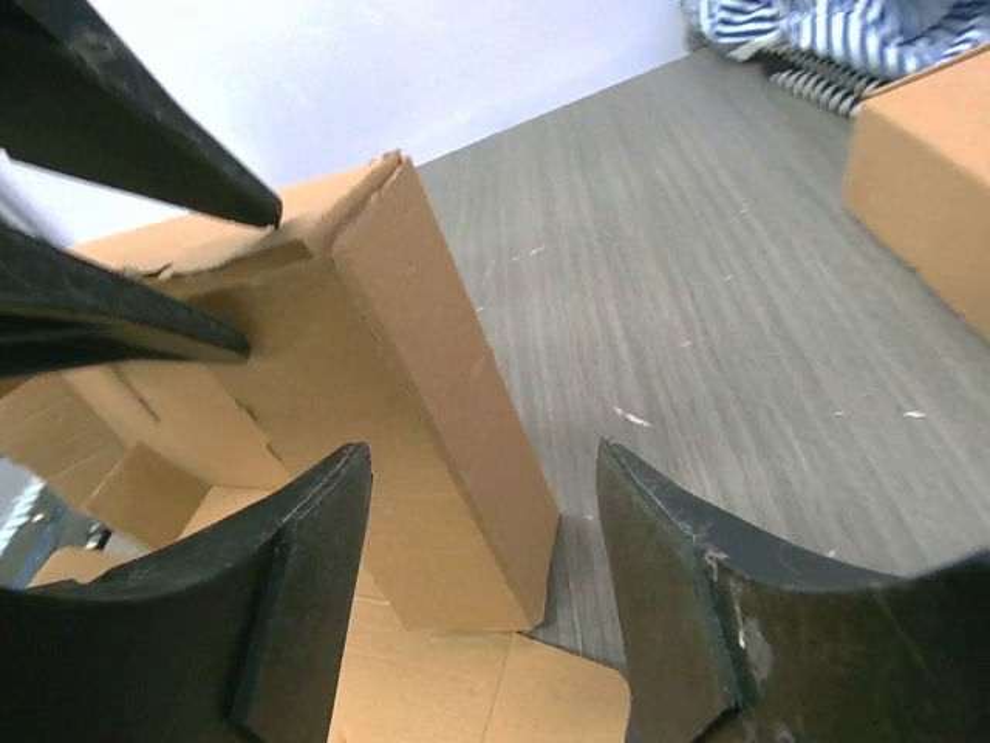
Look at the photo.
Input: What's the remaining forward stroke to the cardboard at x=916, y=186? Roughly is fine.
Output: 0.17 m
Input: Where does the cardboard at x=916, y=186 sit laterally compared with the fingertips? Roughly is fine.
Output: right: 0.21 m
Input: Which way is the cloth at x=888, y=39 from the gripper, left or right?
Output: right
